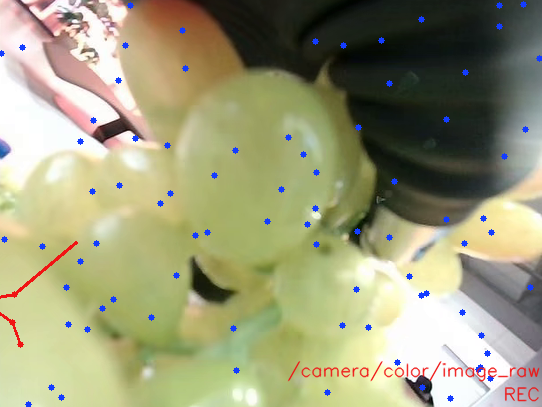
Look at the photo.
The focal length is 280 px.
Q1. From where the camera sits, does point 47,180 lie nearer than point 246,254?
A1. no

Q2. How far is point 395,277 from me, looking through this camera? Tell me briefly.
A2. Close to 88 millimeters.

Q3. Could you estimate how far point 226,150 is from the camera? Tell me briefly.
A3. Approximately 58 millimeters.

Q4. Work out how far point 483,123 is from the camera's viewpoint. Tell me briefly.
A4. Maybe 45 millimeters.

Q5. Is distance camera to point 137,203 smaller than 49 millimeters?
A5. no

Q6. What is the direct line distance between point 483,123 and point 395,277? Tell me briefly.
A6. Roughly 57 millimeters in a straight line.

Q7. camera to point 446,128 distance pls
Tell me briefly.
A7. Looks like 48 millimeters.

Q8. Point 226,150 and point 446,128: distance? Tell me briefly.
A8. It comes to 40 millimeters.

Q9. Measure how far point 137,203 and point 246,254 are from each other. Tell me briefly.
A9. That's roughly 28 millimeters.

